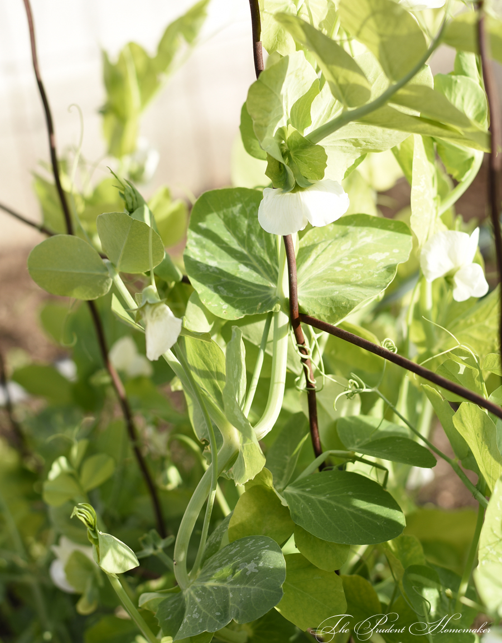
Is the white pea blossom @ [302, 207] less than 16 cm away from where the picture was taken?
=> no
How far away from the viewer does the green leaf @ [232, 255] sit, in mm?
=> The distance between the lens and the green leaf @ [232, 255] is 366 mm.
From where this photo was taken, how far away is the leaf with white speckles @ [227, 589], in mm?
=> The distance from the camera to the leaf with white speckles @ [227, 589] is 320 mm.
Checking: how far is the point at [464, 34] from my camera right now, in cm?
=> From where the picture was taken, the point at [464, 34] is about 26.2 cm away.
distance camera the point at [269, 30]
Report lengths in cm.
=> The point at [269, 30] lies at roughly 33.1 cm from the camera.
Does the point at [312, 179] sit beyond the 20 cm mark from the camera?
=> yes
